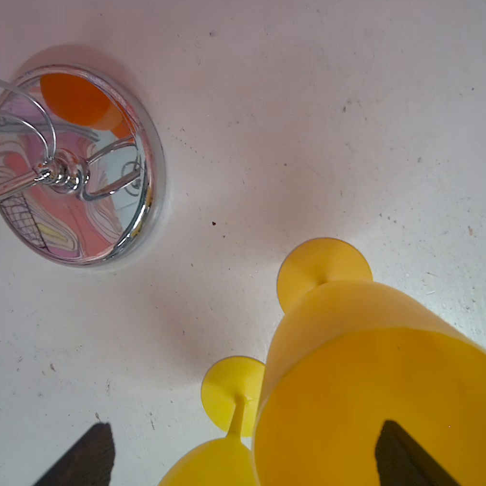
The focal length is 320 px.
Q: Does the yellow disc at <320, 261> lie left or right of the jaws?
A: right
Q: tcp to the yellow disc at <320, 261> along the approach axis, how far
In centimeters, please. Digits only.
A: 16.5
